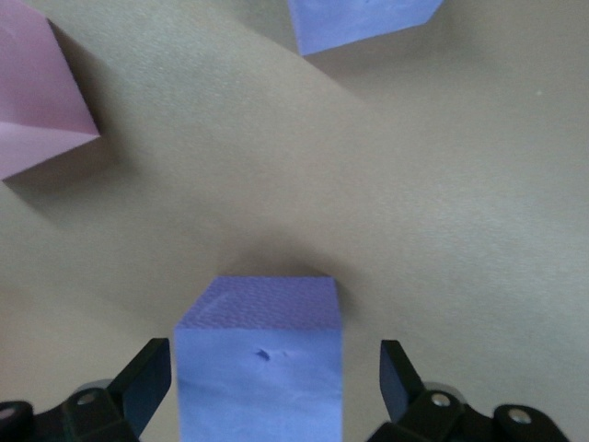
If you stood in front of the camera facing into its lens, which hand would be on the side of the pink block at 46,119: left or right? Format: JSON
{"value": "right"}
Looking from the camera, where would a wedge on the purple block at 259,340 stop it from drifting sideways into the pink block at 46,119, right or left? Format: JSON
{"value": "left"}
